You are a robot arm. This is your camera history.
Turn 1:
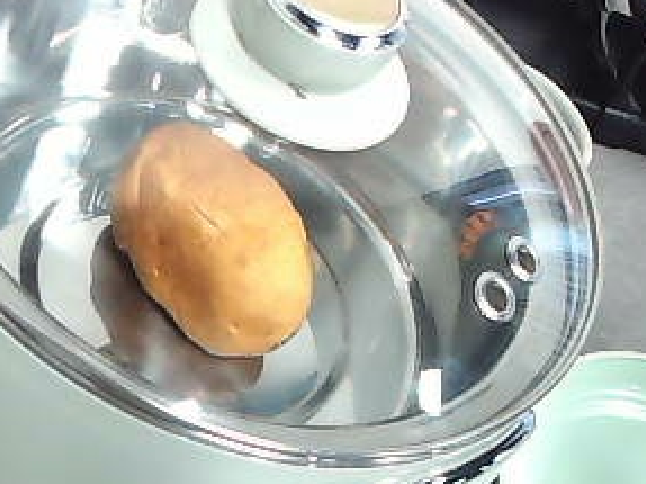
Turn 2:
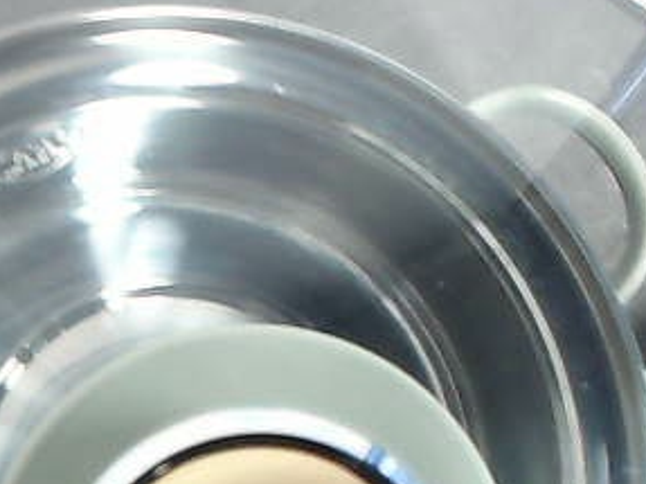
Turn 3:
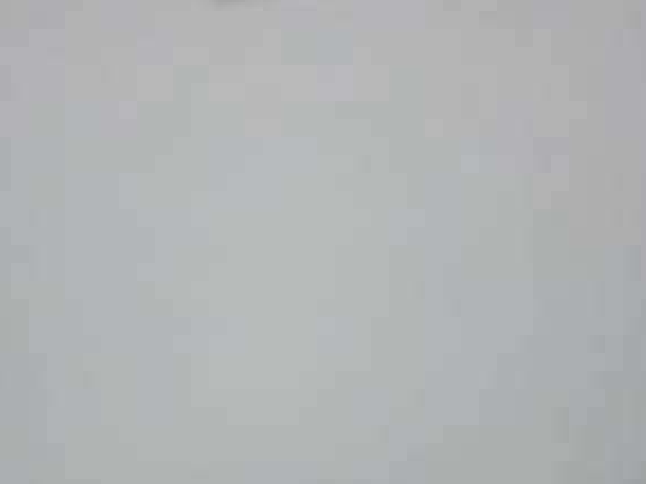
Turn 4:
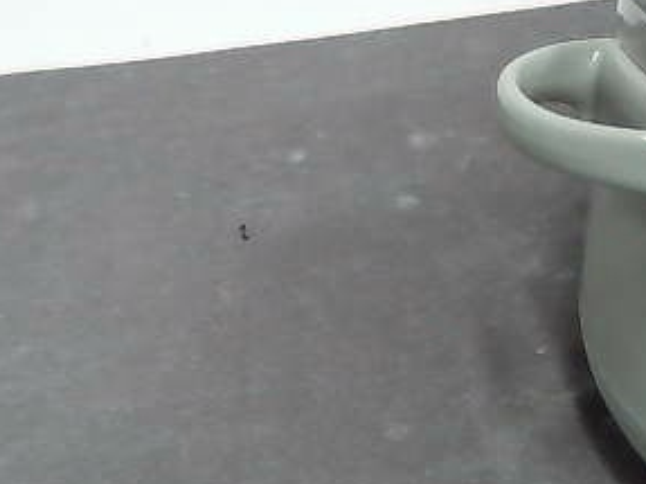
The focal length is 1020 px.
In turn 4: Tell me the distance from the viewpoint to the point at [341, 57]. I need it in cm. ~70.2 cm.
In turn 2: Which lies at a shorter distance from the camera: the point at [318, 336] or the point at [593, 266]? The point at [318, 336].
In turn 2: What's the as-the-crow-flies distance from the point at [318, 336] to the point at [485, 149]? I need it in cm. ~12.5 cm.
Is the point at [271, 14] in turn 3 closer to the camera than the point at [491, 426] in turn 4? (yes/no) No.
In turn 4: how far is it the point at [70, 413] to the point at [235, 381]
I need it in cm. ~6.0 cm.
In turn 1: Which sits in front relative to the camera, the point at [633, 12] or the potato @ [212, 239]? The potato @ [212, 239].
